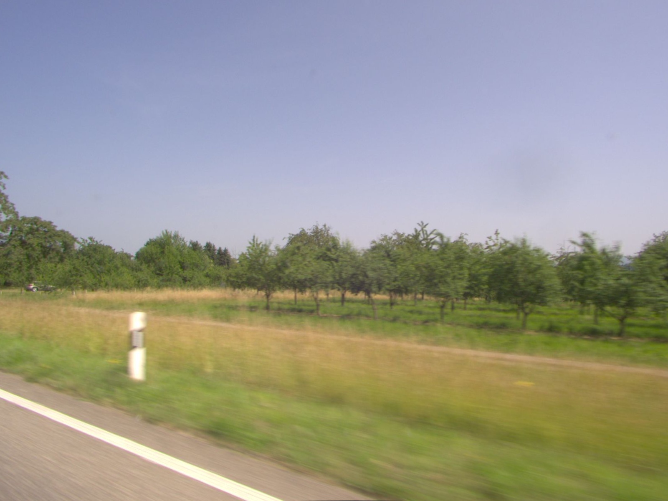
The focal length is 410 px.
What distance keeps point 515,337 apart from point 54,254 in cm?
2659

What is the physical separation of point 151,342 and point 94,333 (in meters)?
1.81

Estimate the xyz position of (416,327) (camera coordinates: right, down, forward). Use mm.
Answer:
(4278, 3784, 20830)

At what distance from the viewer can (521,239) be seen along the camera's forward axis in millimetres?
24445

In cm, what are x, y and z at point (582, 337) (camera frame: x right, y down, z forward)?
(1185, 400, 1903)

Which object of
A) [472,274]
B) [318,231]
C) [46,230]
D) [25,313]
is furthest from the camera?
[318,231]

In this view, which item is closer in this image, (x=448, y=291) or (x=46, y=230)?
(x=448, y=291)

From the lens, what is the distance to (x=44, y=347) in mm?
7536

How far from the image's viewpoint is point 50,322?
1022 centimetres

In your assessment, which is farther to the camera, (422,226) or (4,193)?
(422,226)

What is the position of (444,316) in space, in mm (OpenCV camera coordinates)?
(6728, 3849, 24615)

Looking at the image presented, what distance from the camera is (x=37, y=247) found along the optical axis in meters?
27.0

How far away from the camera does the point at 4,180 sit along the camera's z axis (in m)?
24.5

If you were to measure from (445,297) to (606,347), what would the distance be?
7665 mm

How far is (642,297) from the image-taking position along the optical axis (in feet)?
55.3

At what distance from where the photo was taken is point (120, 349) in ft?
28.1

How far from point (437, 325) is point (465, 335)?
59.9 inches

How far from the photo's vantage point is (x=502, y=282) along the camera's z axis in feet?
66.1

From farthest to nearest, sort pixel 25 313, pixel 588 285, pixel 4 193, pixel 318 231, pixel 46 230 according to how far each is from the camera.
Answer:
pixel 318 231, pixel 46 230, pixel 4 193, pixel 588 285, pixel 25 313

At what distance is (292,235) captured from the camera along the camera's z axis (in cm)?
6542

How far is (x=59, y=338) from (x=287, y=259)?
1791cm

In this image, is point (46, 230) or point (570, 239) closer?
point (570, 239)

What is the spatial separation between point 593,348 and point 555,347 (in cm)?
142
